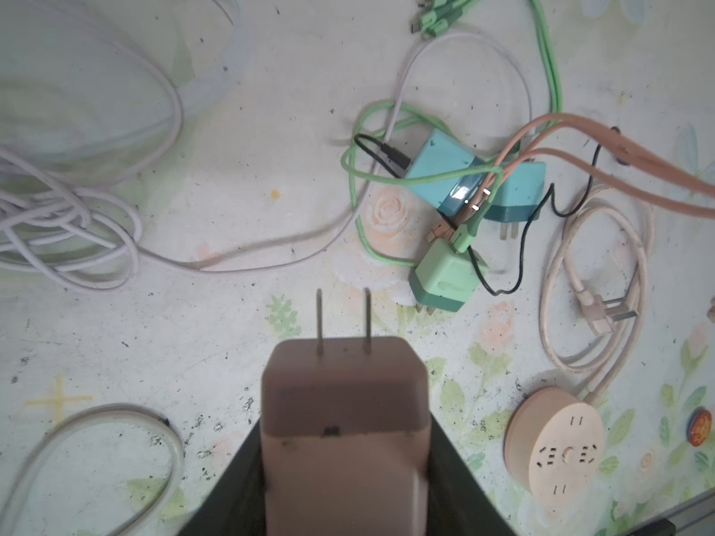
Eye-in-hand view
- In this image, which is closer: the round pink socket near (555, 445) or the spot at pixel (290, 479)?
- the spot at pixel (290, 479)
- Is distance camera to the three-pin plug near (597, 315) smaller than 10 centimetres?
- no
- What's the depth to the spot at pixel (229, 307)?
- 20.7 centimetres
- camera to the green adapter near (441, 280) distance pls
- 22.7 centimetres
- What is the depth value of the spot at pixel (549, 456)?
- 29.5 centimetres
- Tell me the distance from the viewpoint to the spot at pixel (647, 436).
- 40.0 centimetres
